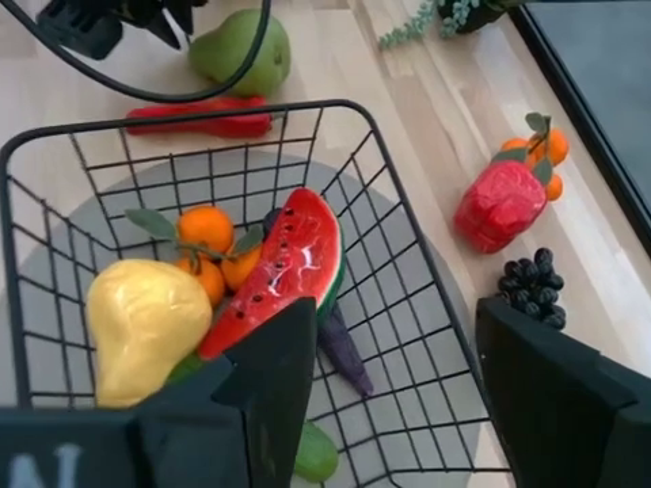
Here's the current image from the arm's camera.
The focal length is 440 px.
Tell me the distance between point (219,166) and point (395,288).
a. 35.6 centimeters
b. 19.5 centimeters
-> b
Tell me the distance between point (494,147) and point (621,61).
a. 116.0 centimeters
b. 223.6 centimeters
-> b
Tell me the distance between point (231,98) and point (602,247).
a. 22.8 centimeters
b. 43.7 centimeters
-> b
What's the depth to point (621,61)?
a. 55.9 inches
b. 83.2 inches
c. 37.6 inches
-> b
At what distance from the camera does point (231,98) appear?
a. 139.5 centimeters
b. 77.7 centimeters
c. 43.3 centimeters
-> c
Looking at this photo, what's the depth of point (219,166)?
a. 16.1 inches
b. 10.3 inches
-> a
